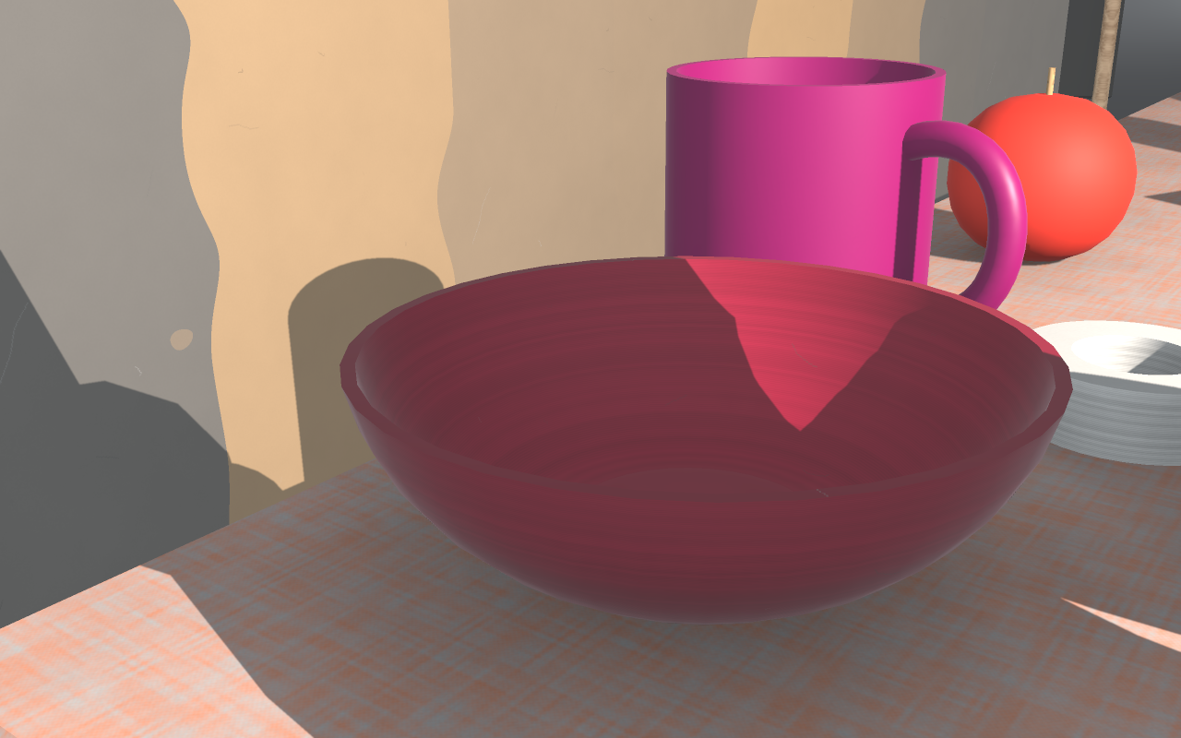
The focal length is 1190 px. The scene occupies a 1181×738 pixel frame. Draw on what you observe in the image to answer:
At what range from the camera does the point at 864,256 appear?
0.337m

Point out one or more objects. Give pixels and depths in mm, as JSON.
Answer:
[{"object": "bowl", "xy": [704, 422], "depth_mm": 301}, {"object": "mug", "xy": [828, 167], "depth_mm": 326}]

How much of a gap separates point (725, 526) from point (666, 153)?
8.03 inches

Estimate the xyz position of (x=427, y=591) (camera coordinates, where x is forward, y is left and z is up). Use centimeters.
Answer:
(24.2, 3.3, -4.5)

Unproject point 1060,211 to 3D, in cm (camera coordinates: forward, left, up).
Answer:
(44.3, -17.5, 5.9)

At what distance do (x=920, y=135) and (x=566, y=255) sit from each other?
0.425m

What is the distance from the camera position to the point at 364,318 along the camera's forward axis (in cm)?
61.2

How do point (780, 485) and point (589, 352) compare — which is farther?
point (589, 352)

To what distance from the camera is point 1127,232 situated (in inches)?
20.59

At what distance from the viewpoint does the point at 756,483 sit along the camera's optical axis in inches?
10.98

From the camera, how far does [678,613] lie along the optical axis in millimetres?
204

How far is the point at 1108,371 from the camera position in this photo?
0.998ft

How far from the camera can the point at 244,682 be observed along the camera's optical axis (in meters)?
0.214

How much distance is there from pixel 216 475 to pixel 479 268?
0.195 metres

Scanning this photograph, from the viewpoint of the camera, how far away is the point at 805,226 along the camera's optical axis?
332 millimetres

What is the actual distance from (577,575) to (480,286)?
113mm

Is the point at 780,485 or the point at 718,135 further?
the point at 718,135

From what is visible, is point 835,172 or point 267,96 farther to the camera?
point 267,96
